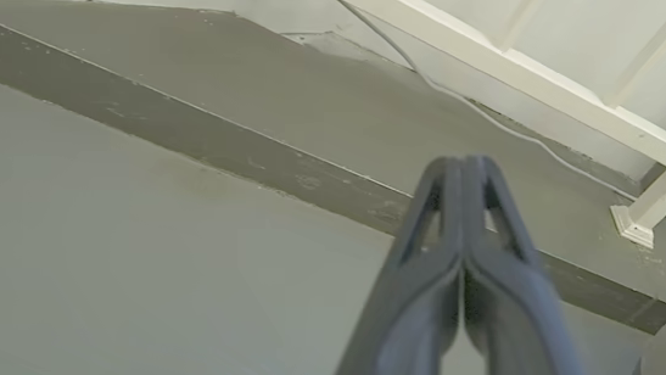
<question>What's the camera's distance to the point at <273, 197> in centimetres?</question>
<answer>Estimated at 76.6 centimetres.</answer>
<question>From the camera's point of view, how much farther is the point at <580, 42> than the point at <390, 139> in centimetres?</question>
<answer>Around 14.6 centimetres deeper.</answer>
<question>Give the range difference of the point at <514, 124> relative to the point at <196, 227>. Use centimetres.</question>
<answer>The point at <514, 124> is farther by 32.6 centimetres.</answer>
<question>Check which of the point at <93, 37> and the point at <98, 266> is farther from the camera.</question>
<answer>The point at <93, 37> lies farther out.</answer>
